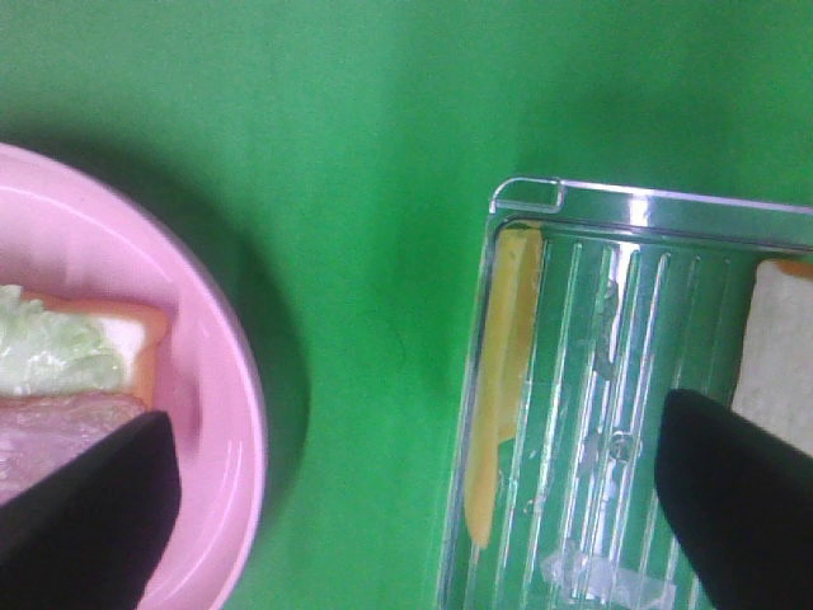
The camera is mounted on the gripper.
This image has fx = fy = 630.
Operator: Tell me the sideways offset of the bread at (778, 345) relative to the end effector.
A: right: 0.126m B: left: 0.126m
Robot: A
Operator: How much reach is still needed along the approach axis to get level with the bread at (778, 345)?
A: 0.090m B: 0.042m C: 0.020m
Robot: A
